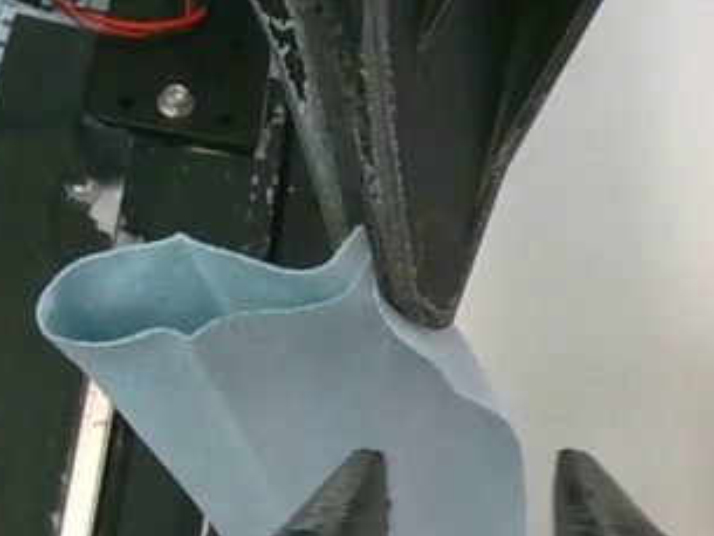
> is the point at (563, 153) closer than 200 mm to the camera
Nope
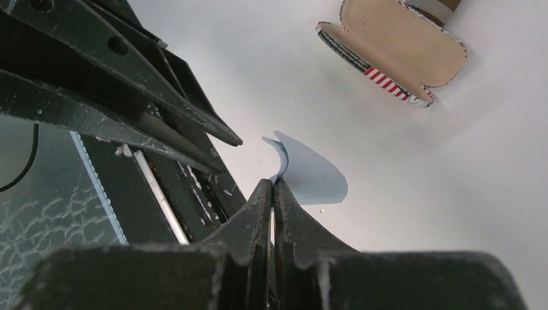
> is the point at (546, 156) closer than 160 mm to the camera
Nope
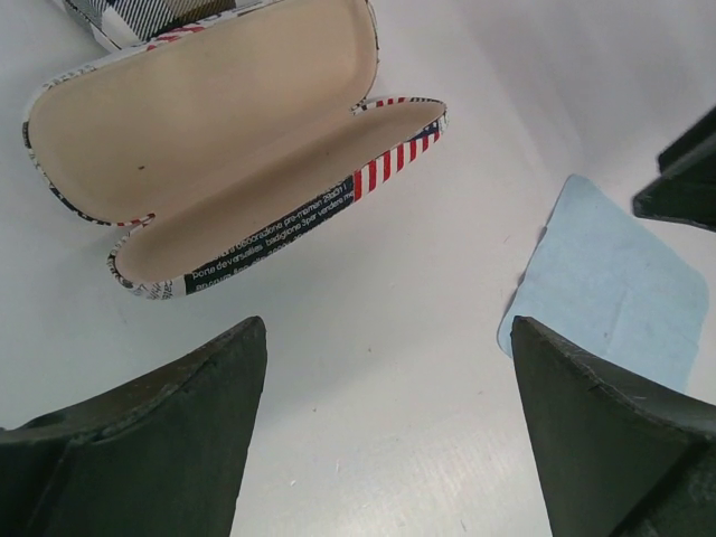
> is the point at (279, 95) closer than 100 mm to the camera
Nope
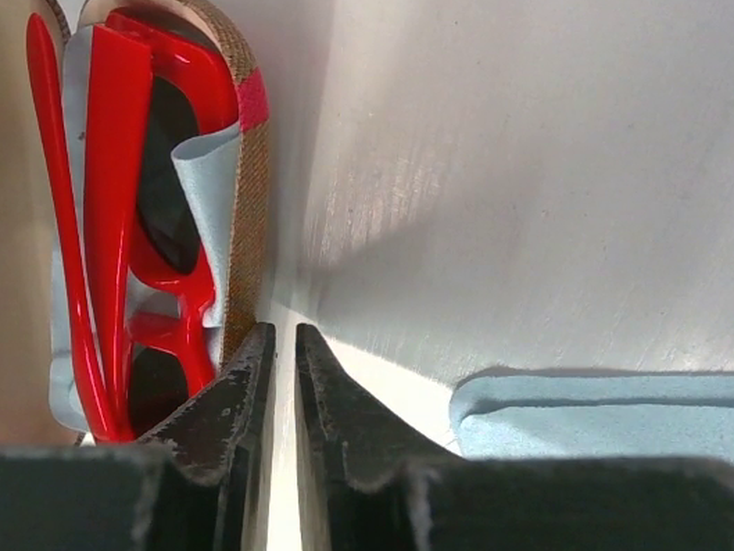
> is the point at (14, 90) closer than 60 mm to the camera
Nope
